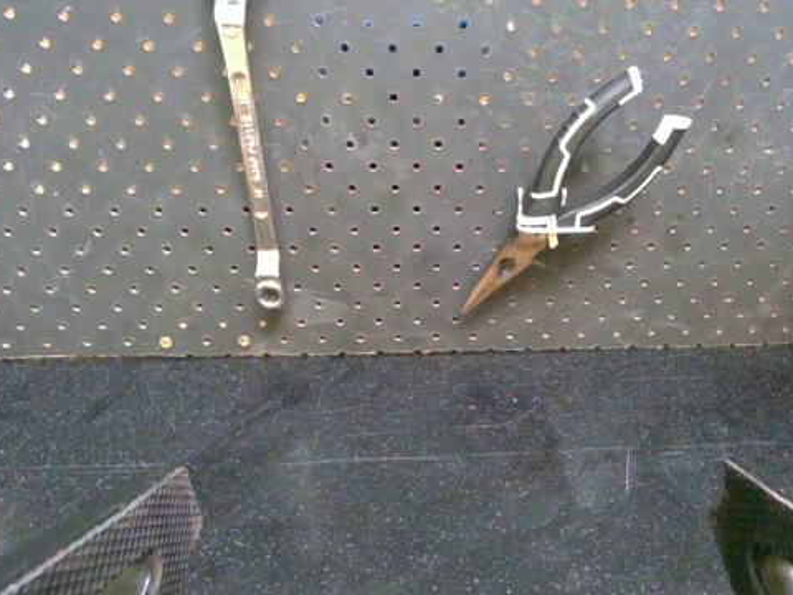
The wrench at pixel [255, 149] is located 254 millimeters from the end effector's fingertips.
